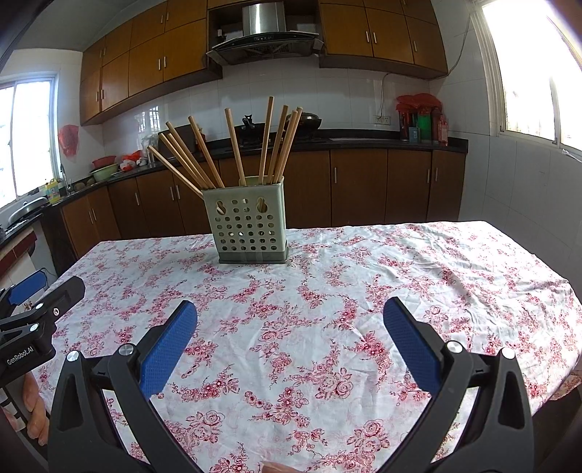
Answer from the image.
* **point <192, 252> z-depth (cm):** 45.5
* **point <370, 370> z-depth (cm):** 19.2
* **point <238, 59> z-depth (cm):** 147.2
